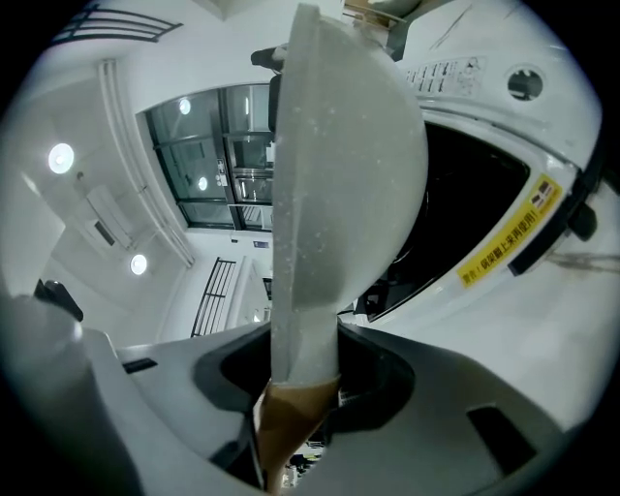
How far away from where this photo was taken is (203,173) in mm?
2724

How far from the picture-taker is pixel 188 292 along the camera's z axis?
3720 mm

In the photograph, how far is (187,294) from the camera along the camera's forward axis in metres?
3.652

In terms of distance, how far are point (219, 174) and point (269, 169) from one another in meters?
1.128

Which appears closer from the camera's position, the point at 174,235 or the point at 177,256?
the point at 174,235

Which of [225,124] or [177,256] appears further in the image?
[177,256]

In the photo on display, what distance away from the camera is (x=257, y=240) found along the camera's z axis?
3994 millimetres

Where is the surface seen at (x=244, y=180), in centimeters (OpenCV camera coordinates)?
(-137.0, -153.6, 289.5)

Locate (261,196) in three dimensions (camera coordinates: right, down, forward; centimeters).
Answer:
(-107.8, -127.6, 323.4)

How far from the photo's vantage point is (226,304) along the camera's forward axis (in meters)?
3.511

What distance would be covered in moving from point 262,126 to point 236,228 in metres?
2.706

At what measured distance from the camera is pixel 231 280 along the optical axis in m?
3.980

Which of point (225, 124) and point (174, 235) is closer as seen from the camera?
point (225, 124)

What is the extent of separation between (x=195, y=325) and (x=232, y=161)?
4207mm

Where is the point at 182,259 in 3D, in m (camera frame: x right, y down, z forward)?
(-4.058, 0.286, 3.925)

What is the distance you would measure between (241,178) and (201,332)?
405.2 centimetres

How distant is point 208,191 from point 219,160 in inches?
39.41

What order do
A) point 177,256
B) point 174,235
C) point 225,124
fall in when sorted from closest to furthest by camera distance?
point 225,124 < point 174,235 < point 177,256

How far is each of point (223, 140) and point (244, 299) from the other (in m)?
4.054

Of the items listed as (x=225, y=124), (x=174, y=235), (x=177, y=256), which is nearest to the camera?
(x=225, y=124)

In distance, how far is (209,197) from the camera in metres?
3.222

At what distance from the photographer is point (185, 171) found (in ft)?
8.580

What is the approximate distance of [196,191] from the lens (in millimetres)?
3050
